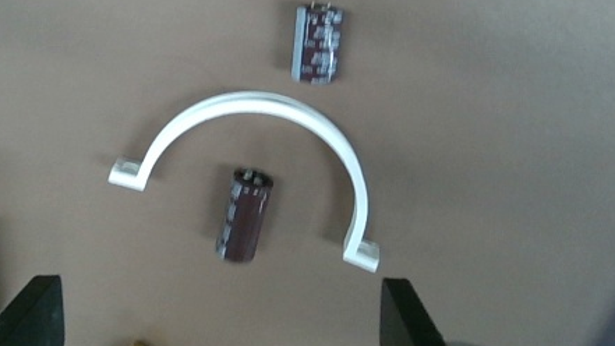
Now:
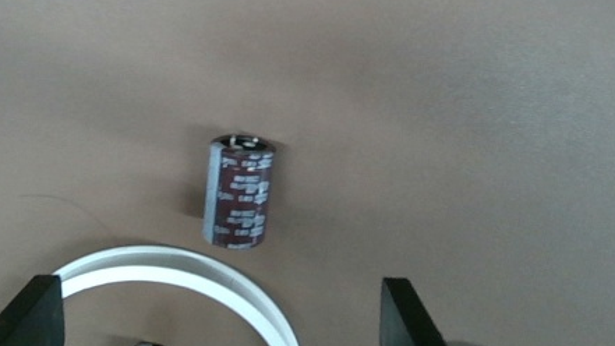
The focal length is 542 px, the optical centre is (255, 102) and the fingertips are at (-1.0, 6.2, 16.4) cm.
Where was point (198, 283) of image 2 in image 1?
[287, 113]
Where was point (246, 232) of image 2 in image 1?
[324, 70]
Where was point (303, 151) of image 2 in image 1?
[363, 17]
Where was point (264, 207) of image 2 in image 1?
[336, 52]
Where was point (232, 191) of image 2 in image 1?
[314, 40]
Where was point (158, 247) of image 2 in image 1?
[255, 92]
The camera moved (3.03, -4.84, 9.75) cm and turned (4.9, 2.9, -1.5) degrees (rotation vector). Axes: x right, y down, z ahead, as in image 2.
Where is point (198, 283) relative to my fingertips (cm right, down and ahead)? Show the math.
Match in image 1: (287, 113)
Lens distortion: small
Without the rotation = (287, 113) rotated by (-4.9, -2.9, 1.5) degrees = (259, 160)
Parallax in y = 160 − 283 = -123 px
Pixels from centre = 160 − 102 = 58 px
Depth = (focal length × move down − pixels from centre × move ahead) / parallax = (542 × (-4.84) − 58 × 9.75) / (-123) = (-2623.28 − 565.5) / (-123) = -3188.78 / (-123) = 25.9 cm
Right of the camera = (x − centre x) × depth / focal length = (198 − 255) × 25.9 / 542 = -2.7 cm
Down from the camera = (y − centre y) × depth / focal length = (283 − 102) × 25.9 / 542 = 8.6 cm
Offset = (right, down, depth) − fingertips = (-2.7, 8.6, 25.9) − (-1.0, 6.2, 16.4) = (-1.7, 2.4, 9.5) cm
If I closed now, would that point be between the fingertips? no
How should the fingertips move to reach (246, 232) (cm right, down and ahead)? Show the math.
Match in image 1: (324, 70)
Lens distortion: small
Without the rotation = (324, 70) rotated by (-4.9, -2.9, 1.5) degrees = (296, 118)
Parallax in y = 118 − 232 = -114 px
Pixels from centre = 118 − 102 = 16 px
Depth = (focal length × move down − pixels from centre × move ahead) / parallax = (542 × (-4.84) − 16 × 9.75) / (-114) = (-2623.28 − 156) / (-114) = -2779.28 / (-114) = 24.4 cm
Right of the camera = (x − centre x) × depth / focal length = (246 − 255) × 24.4 / 542 = -0.4 cm
Down from the camera = (y − centre y) × depth / focal length = (232 − 102) × 24.4 / 542 = 5.9 cm
Offset = (right, down, depth) − fingertips = (-0.4, 5.9, 24.4) − (-1.0, 6.2, 16.4) = (0.6, -0.3, 8.0) cm
If I closed now, would that point be between the fingertips? no
